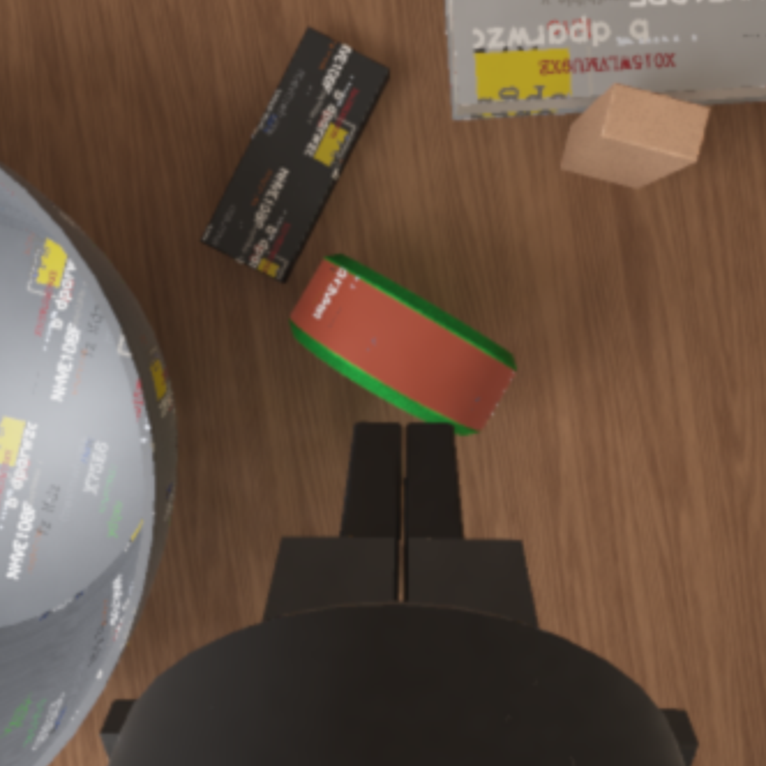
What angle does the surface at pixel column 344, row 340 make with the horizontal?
~27°
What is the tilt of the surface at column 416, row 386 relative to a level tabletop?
~12°
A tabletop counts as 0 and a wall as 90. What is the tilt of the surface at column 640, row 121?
~0°
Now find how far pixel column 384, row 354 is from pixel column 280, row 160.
~11.3cm
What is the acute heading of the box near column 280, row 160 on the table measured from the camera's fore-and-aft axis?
~25°
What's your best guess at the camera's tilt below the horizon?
~83°
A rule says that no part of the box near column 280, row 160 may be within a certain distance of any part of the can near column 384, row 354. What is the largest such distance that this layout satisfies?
~2.1cm
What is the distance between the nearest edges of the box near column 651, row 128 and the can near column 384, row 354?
~8.4cm
